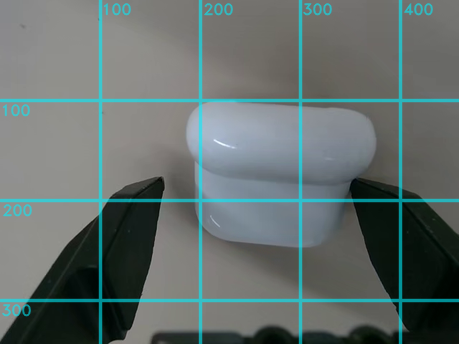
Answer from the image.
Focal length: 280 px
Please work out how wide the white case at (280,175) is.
roughly 4.7 centimetres
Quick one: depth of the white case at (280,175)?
roughly 8.0 centimetres
